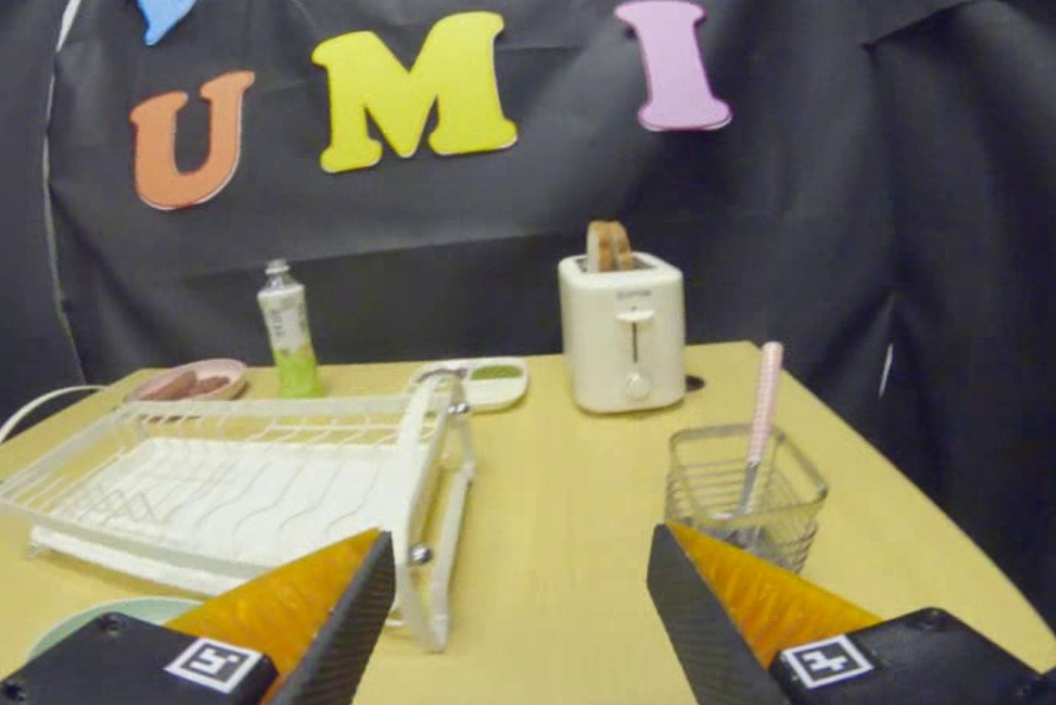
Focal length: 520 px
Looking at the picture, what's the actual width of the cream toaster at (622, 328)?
approx. 5.2 inches
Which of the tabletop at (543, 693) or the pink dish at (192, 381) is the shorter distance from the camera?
the tabletop
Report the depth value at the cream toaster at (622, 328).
approx. 21.4 inches
